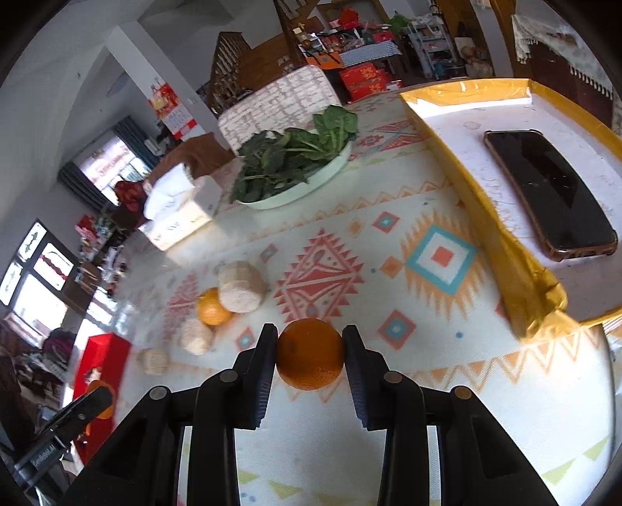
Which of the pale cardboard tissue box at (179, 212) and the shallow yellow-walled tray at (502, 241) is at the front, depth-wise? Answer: shallow yellow-walled tray
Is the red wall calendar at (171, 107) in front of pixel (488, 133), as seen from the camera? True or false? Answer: false
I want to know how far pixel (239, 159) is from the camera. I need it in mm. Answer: 540
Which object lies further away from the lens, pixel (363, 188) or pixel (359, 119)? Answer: pixel (359, 119)
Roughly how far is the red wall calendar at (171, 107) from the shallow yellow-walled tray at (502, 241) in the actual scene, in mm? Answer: 2893
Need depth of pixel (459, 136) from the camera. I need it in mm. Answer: 192
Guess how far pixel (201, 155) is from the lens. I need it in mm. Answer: 772
